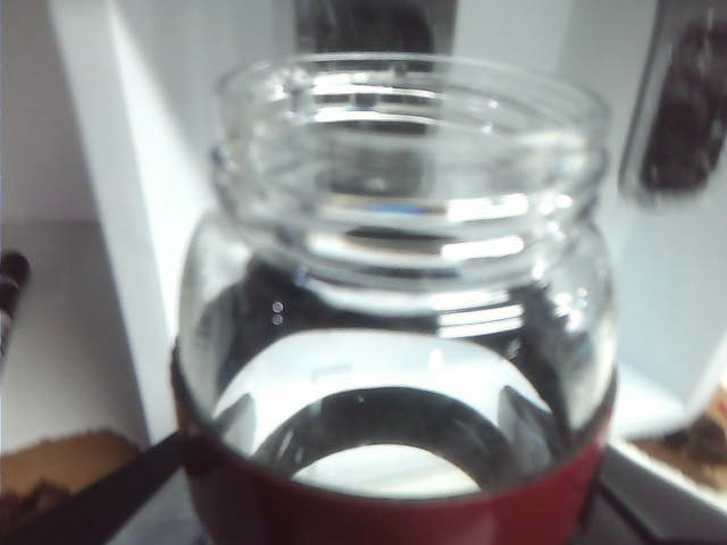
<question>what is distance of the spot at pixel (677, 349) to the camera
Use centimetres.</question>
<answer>Looks like 24.7 centimetres.</answer>
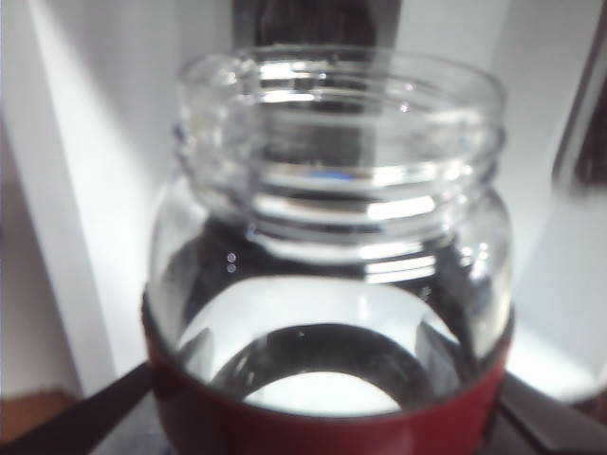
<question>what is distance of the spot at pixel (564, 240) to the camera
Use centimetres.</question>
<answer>Looks like 20.7 centimetres.</answer>
